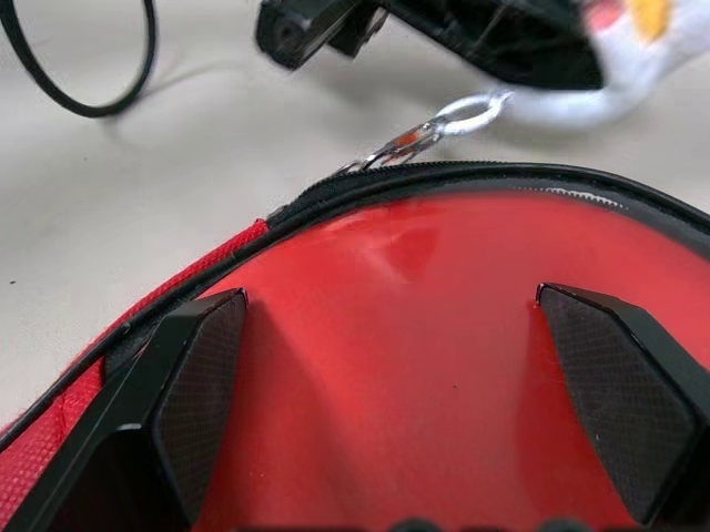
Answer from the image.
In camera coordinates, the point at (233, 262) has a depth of 11.3 centimetres.
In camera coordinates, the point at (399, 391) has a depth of 9.3 centimetres.
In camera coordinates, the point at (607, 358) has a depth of 7.6 centimetres.
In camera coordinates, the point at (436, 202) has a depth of 12.0 centimetres.
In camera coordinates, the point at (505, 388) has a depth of 9.4 centimetres.
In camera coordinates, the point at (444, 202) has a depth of 12.0 centimetres.
